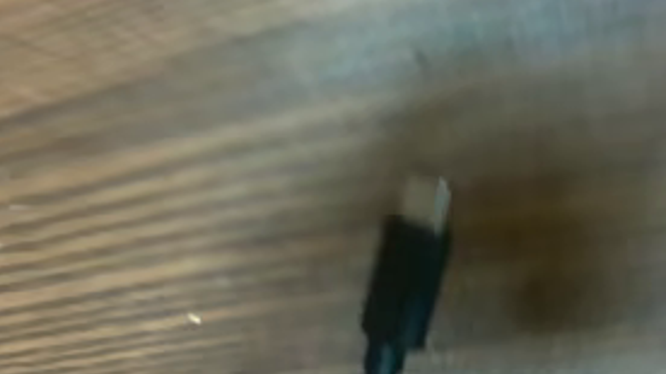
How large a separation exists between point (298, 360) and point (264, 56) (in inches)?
2.09

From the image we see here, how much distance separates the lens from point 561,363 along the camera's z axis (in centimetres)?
12.9

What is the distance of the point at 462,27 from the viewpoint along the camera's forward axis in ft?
0.416

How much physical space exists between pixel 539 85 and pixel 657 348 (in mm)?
46

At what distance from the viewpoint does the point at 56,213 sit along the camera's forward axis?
14.4cm

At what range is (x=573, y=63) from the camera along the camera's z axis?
124 mm

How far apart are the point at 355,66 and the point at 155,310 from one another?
0.057 metres

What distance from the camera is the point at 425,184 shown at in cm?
13.0

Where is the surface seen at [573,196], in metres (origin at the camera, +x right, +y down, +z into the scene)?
(0.038, 0.002, 0.126)

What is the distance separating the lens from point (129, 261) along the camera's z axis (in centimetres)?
14.2

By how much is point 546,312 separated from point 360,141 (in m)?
0.042

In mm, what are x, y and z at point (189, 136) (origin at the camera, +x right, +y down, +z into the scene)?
(-25, -9, 137)

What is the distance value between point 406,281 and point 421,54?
0.037 meters

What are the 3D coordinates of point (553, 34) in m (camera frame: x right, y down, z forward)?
(0.034, -0.023, 0.124)

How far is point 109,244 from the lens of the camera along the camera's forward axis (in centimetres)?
14.2

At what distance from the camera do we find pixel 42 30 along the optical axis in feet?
0.461

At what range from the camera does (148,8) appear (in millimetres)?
136

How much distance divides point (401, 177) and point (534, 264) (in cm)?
2.6
